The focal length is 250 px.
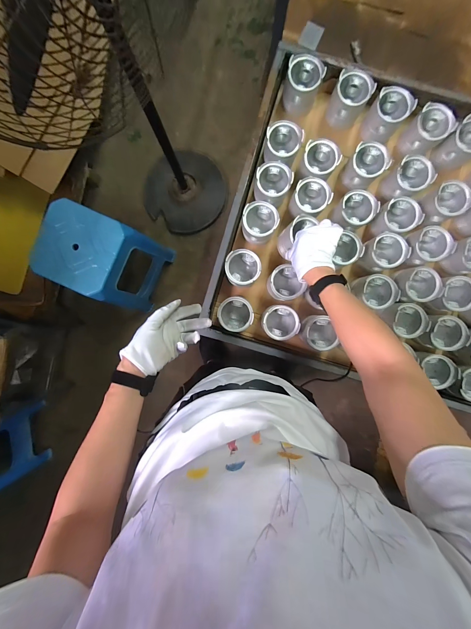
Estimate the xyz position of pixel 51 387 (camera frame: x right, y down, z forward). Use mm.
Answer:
(-905, 358, 1234)

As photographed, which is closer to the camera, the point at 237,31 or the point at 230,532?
the point at 230,532

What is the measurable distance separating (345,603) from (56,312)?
142.2 cm

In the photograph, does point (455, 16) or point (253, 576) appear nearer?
point (253, 576)

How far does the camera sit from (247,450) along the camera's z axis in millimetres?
256

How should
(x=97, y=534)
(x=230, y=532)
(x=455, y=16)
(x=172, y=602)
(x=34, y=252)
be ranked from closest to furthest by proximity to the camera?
(x=172, y=602), (x=230, y=532), (x=97, y=534), (x=34, y=252), (x=455, y=16)

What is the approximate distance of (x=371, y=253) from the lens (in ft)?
1.96

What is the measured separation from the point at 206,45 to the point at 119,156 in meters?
0.71

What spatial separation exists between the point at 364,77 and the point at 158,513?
0.89 meters

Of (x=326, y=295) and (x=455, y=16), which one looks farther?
(x=455, y=16)

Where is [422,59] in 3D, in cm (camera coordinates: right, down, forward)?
(75.9, -103.0, 101.5)

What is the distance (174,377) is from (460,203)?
49.38 inches

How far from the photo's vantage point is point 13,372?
90.0 cm

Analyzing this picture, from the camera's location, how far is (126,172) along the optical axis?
133.5 centimetres

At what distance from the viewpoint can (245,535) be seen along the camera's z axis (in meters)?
0.18

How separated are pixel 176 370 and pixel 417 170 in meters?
1.21

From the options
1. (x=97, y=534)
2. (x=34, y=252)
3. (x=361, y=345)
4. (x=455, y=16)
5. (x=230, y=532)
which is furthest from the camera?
(x=455, y=16)

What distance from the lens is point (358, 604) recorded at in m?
0.14

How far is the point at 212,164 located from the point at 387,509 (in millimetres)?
1386

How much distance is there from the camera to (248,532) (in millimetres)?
186

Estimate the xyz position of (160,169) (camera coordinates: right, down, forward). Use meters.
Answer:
(-0.355, -0.680, 1.177)

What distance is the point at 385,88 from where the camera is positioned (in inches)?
22.38

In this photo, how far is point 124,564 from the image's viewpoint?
0.607ft
